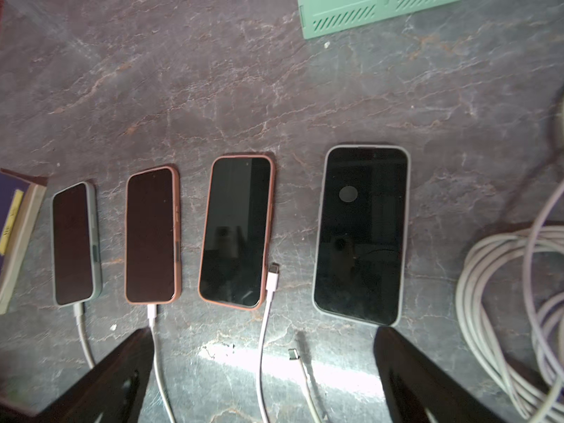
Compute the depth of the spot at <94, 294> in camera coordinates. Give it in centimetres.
28.1 cm
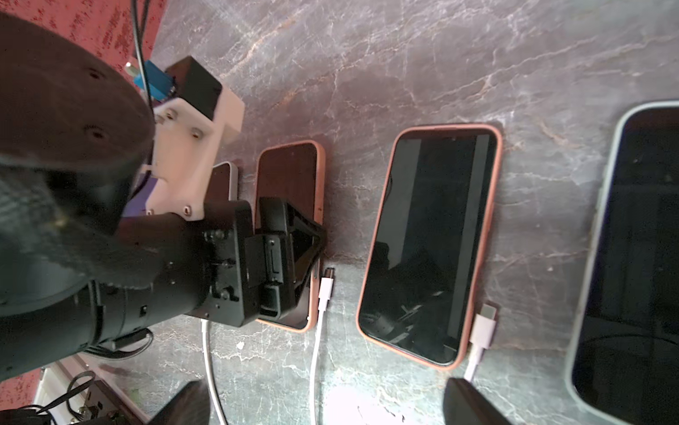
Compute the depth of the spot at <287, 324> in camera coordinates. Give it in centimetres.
25.0 cm
